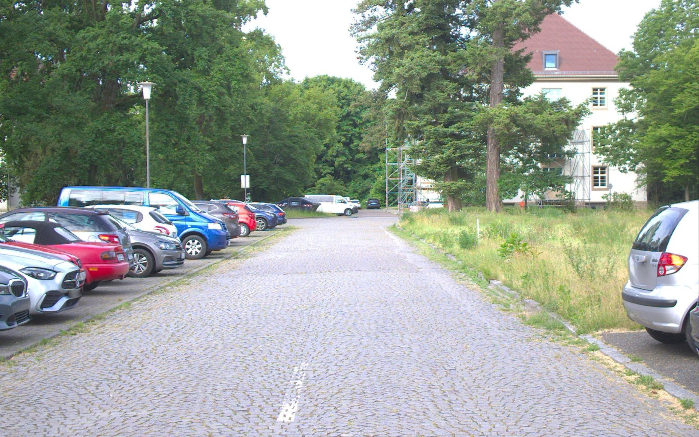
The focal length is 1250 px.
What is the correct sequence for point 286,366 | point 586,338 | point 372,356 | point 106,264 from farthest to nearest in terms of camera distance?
point 106,264 > point 586,338 > point 372,356 > point 286,366

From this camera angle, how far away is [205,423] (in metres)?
8.54

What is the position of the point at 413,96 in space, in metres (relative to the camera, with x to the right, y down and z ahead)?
(4.20, -7.46, 79.54)

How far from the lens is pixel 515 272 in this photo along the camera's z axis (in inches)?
857

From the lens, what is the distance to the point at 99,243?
814 inches

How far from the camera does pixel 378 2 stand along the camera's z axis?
257 feet

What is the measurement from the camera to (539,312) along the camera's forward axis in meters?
17.3

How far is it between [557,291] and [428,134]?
58980mm

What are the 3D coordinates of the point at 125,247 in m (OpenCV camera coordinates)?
(-3.69, 0.56, 20.79)

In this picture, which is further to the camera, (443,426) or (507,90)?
(507,90)

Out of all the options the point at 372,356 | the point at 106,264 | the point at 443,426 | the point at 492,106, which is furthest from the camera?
the point at 492,106

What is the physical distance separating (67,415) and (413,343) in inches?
189

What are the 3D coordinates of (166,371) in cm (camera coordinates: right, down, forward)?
(-162, 140, 1118)

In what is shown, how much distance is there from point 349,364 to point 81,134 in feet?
208

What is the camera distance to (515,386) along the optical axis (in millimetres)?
10199

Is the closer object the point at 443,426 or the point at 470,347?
the point at 443,426

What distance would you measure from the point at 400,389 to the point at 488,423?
1580 millimetres

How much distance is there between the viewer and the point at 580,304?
15.8 m

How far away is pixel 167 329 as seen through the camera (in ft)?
49.5

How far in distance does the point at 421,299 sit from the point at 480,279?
551cm

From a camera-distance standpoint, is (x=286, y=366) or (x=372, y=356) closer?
(x=286, y=366)

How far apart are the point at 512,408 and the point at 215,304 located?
967 centimetres

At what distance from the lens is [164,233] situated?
2608cm
